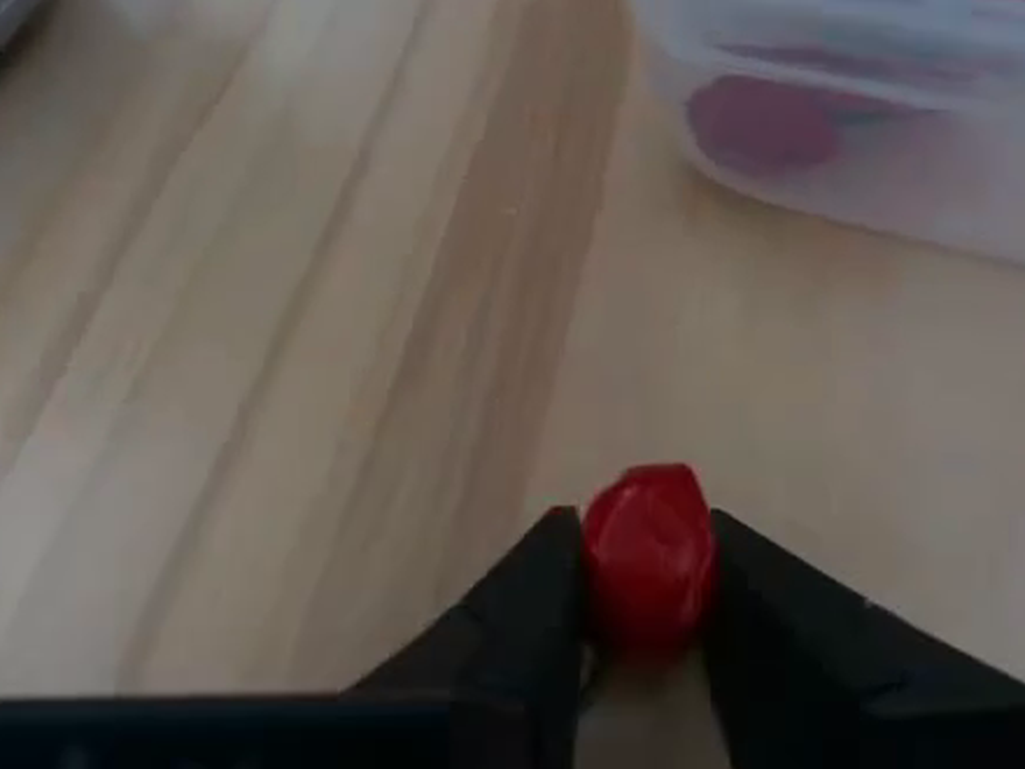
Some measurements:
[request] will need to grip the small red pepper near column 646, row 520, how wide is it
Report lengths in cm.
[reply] Roughly 1.5 cm.
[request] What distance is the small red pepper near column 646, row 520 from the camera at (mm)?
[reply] Roughly 94 mm.
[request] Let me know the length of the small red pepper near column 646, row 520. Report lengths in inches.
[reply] Roughly 1.0 in.
